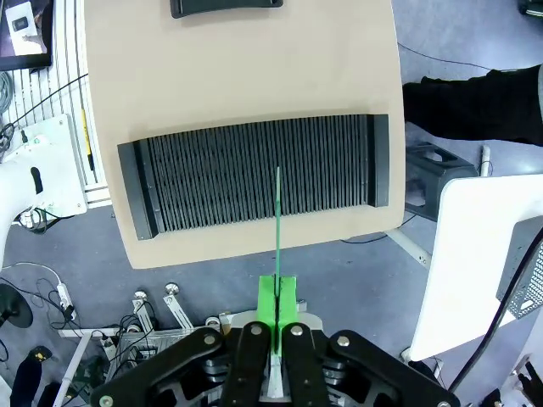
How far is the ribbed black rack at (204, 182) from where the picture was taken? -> 538 millimeters.
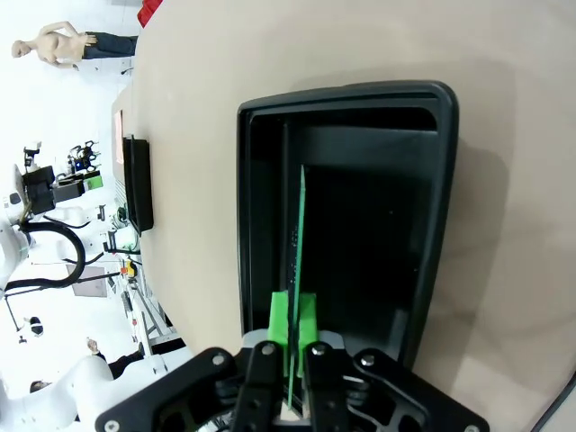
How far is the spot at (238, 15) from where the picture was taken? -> 242 millimeters.
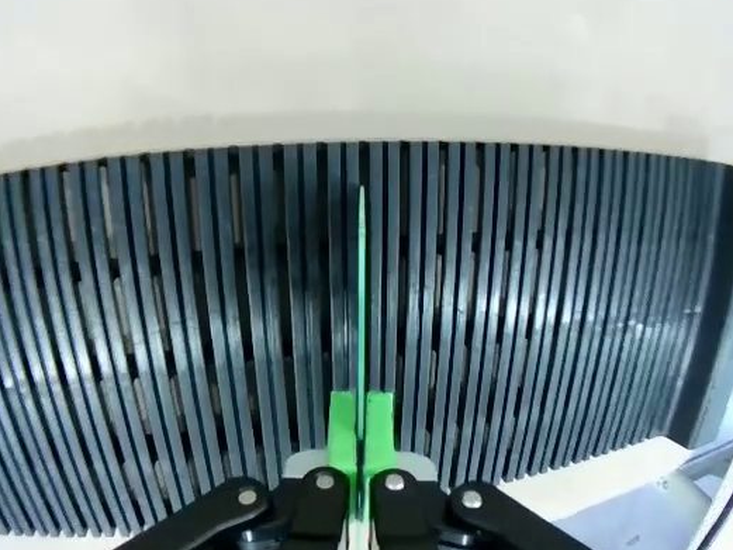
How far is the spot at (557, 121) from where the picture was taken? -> 226 millimeters.
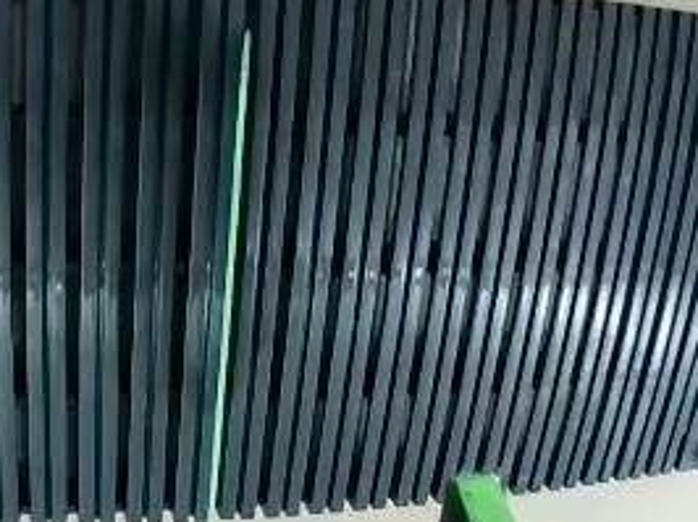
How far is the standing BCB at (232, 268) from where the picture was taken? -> 278 millimeters.
